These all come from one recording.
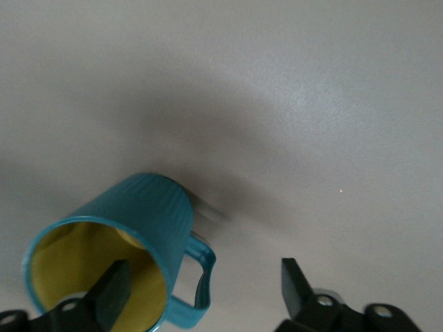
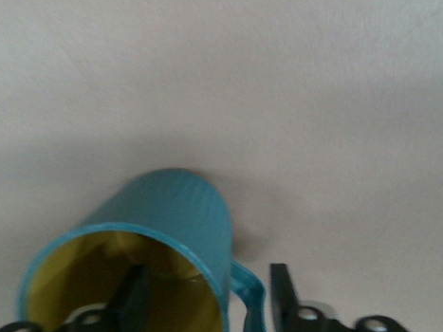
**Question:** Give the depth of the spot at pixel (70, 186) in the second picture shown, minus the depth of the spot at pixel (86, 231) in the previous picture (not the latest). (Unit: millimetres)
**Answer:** 35 mm

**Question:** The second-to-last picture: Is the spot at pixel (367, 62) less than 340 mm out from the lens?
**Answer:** yep

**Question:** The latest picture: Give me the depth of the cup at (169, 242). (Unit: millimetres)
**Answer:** 133 mm

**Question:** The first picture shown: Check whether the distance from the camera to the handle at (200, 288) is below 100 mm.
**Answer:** nope

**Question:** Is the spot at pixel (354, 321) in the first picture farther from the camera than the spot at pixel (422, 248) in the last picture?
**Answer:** nope

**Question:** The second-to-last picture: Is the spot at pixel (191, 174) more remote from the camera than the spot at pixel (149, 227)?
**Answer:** yep

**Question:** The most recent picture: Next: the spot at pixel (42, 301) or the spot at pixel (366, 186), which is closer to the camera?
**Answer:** the spot at pixel (42, 301)

